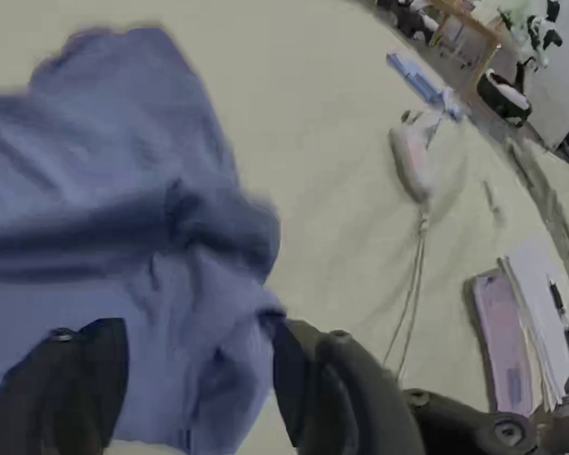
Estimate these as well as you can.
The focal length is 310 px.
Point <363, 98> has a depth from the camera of 41 centimetres.
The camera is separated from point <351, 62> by 48 centimetres.
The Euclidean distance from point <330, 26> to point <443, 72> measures 317 centimetres.
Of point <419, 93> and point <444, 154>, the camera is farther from point <419, 93>.
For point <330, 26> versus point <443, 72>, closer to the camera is point <330, 26>.
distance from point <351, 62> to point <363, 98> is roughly 12 centimetres
